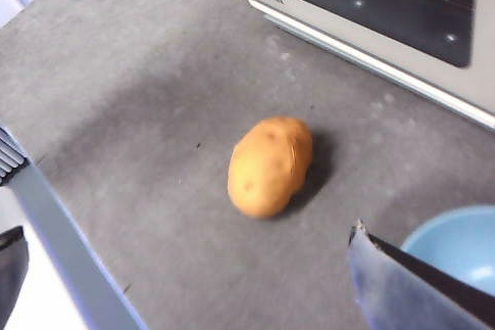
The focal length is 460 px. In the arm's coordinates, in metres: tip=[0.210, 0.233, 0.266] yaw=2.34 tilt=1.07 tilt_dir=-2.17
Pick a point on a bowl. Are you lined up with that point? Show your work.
Bowl: at (467, 248)
Spot straight below the gripper: below the image
Gap right in the image ~ 0.125 m
Gap up in the image ~ 0.081 m
Image right, in the arm's axes = (cos(yaw), sin(yaw)) = (cos(2.34), sin(2.34)) = (-0.696, 0.718)
Image up, in the arm's axes = (-sin(yaw), cos(yaw)) = (-0.718, -0.696)
Move = gap right * image right + gap up * image up = 0.125 * (-0.696, 0.718) + 0.081 * (-0.718, -0.696) = (-0.145, 0.033) m
Target = tip + move = (0.210, 0.233) + (-0.145, 0.033) = (0.065, 0.266) m
Distance to move = sqrt((-0.145)**2 + 0.033**2) = 0.149 m
Lined up (within 0.02 m)? 0.149 >= 0.02, so no
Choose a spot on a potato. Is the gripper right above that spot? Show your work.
Potato: at (269, 166)
Spot straight below the gripper: below the image
Gap right in the image ~ 0.002 m
Gap up in the image ~ 0.161 m
Image right, in the arm's axes = (cos(yaw), sin(yaw)) = (cos(2.34), sin(2.34)) = (-0.696, 0.718)
Image up, in the arm's axes = (-sin(yaw), cos(yaw)) = (-0.718, -0.696)
Move = gap right * image right + gap up * image up = 0.002 * (-0.696, 0.718) + 0.161 * (-0.718, -0.696) = (-0.117, -0.111) m
Target = tip + move = (0.210, 0.233) + (-0.117, -0.111) = (0.093, 0.122) m
Distance to move = sqrt((-0.117)**2 + (-0.111)**2) = 0.161 m
Lined up (within 0.02 m)? 0.161 >= 0.02, so no
